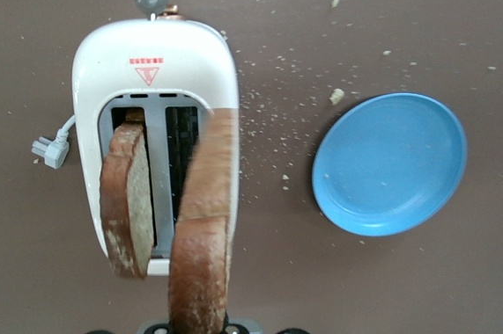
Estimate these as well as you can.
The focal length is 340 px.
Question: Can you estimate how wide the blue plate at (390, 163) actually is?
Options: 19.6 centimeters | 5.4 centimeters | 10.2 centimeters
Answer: 19.6 centimeters

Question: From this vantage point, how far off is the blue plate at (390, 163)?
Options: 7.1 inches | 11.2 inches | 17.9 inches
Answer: 17.9 inches

